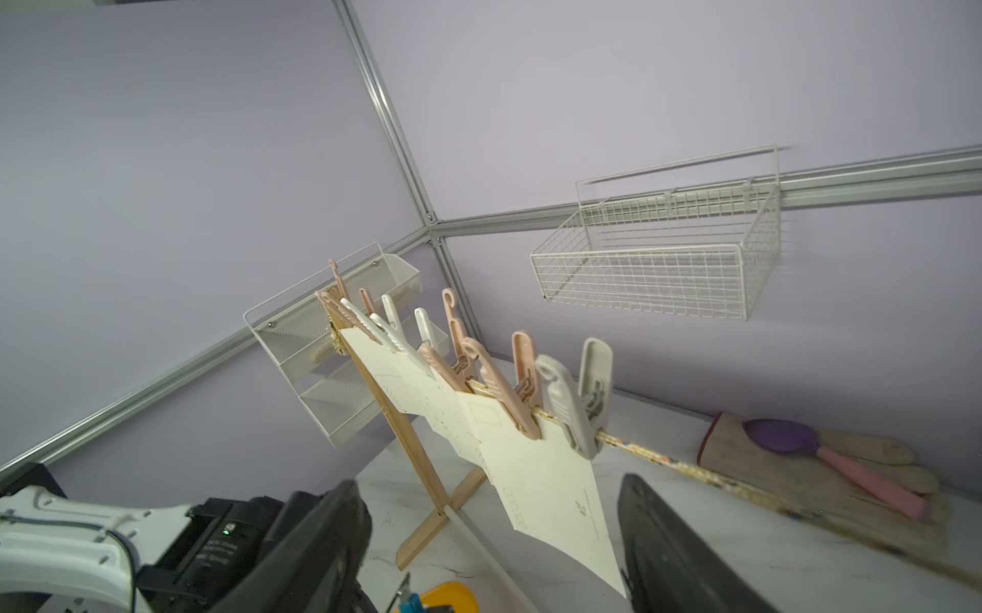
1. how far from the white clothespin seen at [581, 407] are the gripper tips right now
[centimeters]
About 5 cm.
